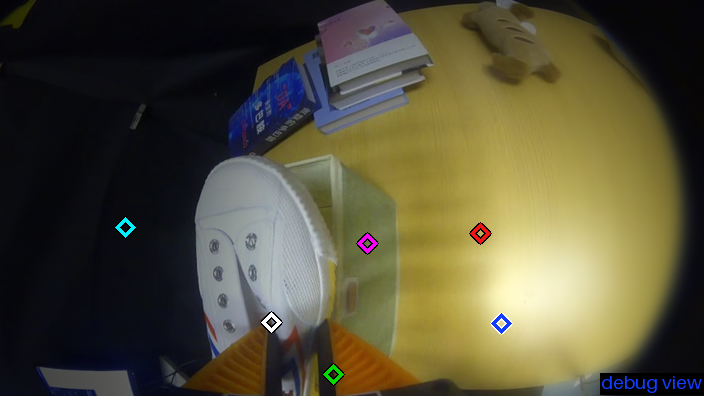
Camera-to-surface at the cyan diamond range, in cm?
60.4
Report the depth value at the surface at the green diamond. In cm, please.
8.3
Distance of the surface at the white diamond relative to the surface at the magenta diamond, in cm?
16.5
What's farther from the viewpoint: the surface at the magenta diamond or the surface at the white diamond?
surface at the magenta diamond
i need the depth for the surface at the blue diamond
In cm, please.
27.0
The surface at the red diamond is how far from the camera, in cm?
32.0
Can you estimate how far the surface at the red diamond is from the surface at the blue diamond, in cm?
14.3
